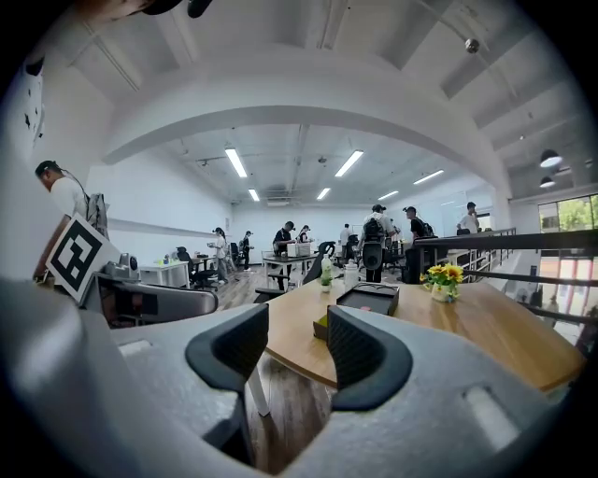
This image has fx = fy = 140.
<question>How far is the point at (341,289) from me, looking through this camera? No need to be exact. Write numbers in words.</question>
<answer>eighty-one centimetres</answer>
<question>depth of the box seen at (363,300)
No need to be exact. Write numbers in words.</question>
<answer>fifty-one centimetres</answer>
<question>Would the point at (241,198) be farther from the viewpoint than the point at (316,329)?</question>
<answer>yes</answer>
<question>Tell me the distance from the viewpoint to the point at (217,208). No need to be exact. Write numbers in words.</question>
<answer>four hundred ninety centimetres</answer>
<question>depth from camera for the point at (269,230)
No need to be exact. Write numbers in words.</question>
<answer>five hundred eighty centimetres</answer>
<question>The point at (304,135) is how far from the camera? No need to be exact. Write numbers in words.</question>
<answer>two hundred seventy-three centimetres</answer>
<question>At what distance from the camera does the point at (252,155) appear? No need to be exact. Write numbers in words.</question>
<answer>three hundred seventeen centimetres</answer>
